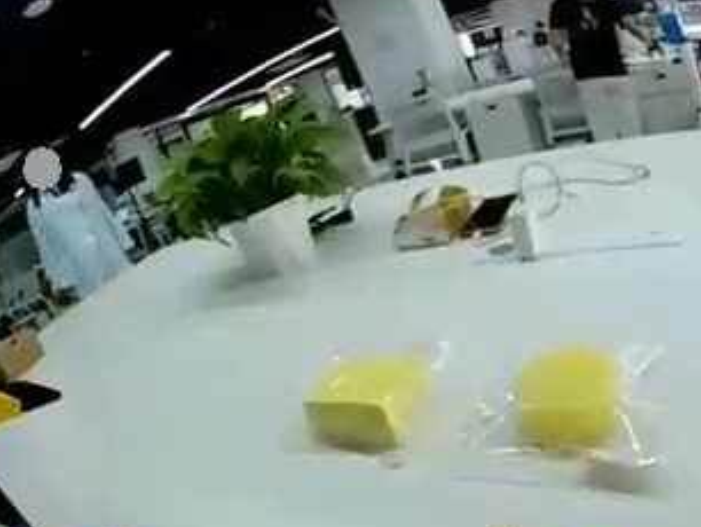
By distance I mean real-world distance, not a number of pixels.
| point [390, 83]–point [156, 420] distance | 554.1 centimeters |
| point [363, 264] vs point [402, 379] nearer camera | Point [402, 379] |
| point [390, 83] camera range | 550.9 centimeters |
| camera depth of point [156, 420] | 55.2 centimeters |
